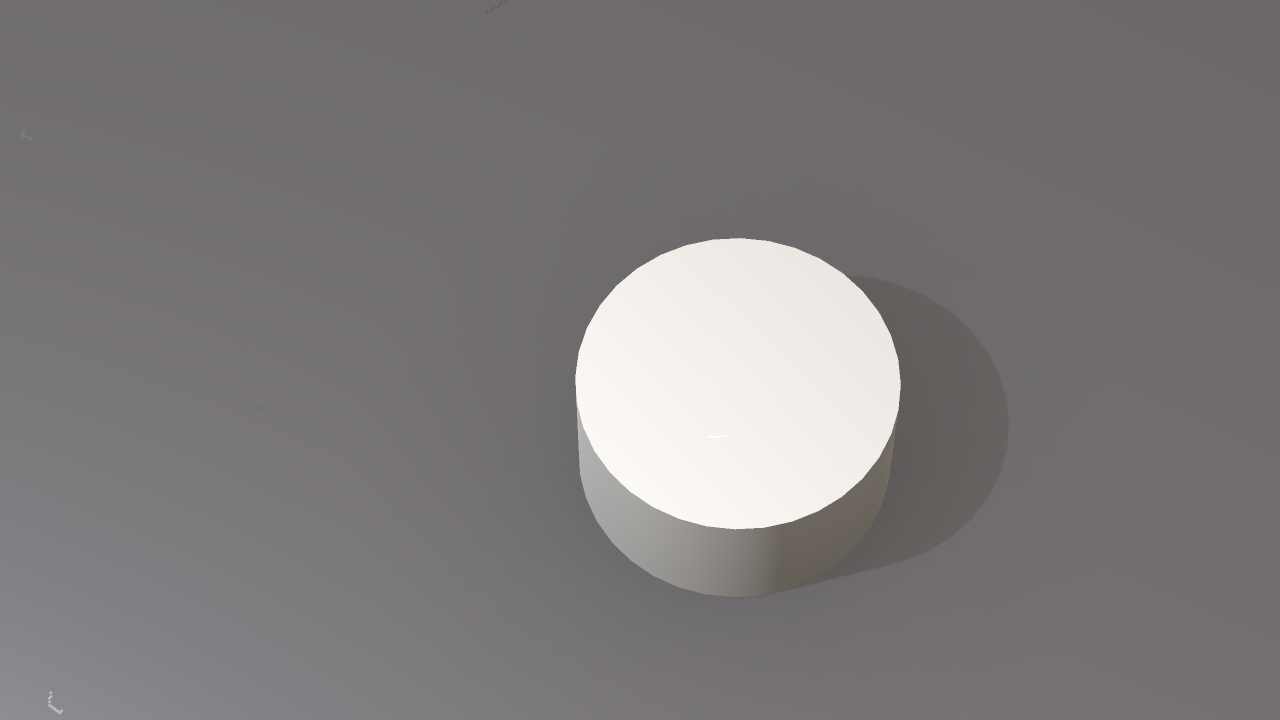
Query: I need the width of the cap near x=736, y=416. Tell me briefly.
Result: 5.1 centimetres, roughly.
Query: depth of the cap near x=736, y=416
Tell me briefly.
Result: Somewhere near 56.8 centimetres.
